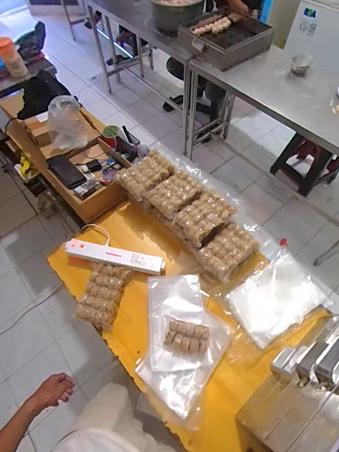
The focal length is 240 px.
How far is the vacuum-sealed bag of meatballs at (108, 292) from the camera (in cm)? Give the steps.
Endpoints: (123, 267), (98, 330)
True size ~ 22.6 cm
Size in the image = sqrt((123 - 98)**2 + (330 - 267)**2) = 68 px
Distance = focal length * true size / size in the image = 240 * 22.6 / 68 = 79.8 cm
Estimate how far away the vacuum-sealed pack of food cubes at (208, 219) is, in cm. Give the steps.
Endpoints: (186, 238), (226, 201)
True size ~ 18.6 cm
Size in the image = sqrt((226 - 186)**2 + (238 - 201)**2) = 54 px
Distance = focal length * true size / size in the image = 240 * 18.6 / 54 = 82.7 cm
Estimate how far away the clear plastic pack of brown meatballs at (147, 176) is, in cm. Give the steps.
Endpoints: (126, 190), (163, 157)
True size ~ 19.2 cm
Size in the image = sqrt((163 - 126)**2 + (190 - 157)**2) = 50 px
Distance = focal length * true size / size in the image = 240 * 19.2 / 50 = 92.2 cm
